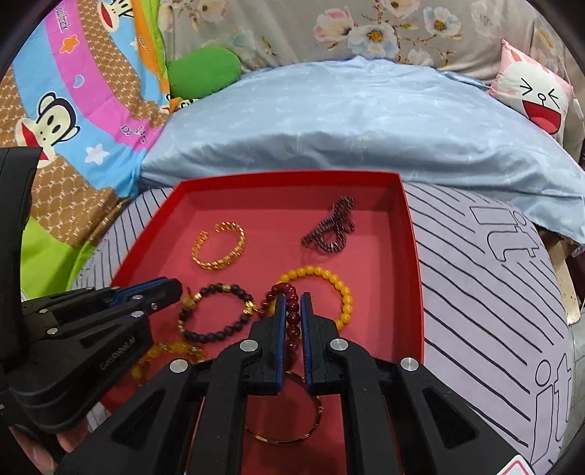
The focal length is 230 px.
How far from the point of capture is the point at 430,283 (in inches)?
6.23

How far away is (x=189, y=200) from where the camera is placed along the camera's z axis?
0.256m

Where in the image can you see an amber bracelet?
(163, 348)

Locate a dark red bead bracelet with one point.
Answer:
(293,318)

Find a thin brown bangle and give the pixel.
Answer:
(285, 435)

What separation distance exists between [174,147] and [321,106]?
0.295 meters

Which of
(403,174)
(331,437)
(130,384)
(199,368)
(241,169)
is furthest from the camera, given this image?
(241,169)

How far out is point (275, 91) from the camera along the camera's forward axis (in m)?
0.517

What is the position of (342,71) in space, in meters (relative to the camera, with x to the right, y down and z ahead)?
(0.176, -0.630, 0.626)

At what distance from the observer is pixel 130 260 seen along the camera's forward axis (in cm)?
17.9

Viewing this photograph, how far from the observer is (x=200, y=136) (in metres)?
0.374

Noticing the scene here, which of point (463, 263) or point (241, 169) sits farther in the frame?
point (241, 169)

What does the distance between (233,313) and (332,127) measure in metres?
0.280

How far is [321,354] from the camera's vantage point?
73 mm

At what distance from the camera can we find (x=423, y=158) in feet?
0.879

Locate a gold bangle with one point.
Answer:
(219, 245)

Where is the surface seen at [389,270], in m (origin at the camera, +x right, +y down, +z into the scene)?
(0.079, 0.021, 0.174)

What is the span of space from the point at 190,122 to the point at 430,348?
0.637 meters

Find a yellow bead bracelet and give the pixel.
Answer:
(329, 278)

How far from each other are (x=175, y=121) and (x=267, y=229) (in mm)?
581

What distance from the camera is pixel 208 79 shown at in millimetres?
715

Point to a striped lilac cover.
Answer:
[494, 292]

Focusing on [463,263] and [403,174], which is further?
[403,174]
